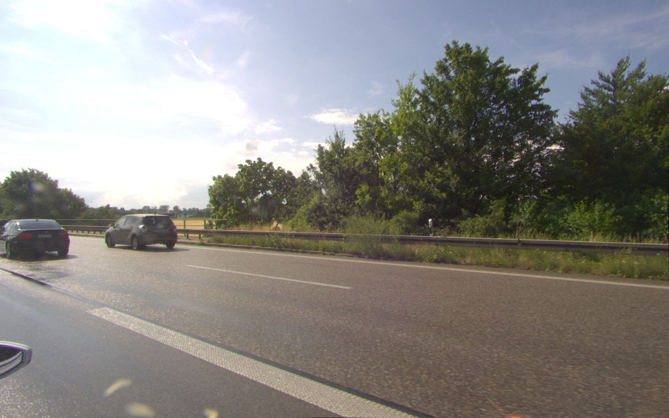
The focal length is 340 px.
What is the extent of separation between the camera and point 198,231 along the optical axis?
20.3 m

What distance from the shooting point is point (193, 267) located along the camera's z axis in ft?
32.4

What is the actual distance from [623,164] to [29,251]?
2249 cm

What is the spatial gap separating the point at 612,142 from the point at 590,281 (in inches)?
338

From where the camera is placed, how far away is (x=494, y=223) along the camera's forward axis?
1291cm

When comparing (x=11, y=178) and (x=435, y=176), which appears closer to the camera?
(x=435, y=176)

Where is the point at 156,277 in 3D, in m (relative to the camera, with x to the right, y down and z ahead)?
(-4.40, 1.47, 8.45)

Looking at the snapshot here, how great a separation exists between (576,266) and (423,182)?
7005mm

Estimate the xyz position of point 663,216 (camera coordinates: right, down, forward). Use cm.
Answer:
(1021, 4, 1063)

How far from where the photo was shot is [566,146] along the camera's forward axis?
1621 cm

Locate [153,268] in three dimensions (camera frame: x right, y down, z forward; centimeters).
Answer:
(-531, 148, 1000)

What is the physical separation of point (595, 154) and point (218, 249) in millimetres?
16841

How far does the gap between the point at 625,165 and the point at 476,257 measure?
774 centimetres

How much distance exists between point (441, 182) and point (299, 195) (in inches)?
485

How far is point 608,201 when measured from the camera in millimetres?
12556

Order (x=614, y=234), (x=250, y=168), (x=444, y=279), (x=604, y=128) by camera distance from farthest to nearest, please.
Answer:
(x=250, y=168) → (x=604, y=128) → (x=614, y=234) → (x=444, y=279)

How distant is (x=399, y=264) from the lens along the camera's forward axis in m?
10.8

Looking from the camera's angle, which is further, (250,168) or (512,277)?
(250,168)

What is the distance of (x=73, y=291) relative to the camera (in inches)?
273

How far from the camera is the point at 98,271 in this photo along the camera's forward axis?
9375mm

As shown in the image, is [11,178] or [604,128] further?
[11,178]

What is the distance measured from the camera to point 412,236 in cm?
1508

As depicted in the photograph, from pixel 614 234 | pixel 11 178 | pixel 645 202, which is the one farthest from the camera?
pixel 11 178
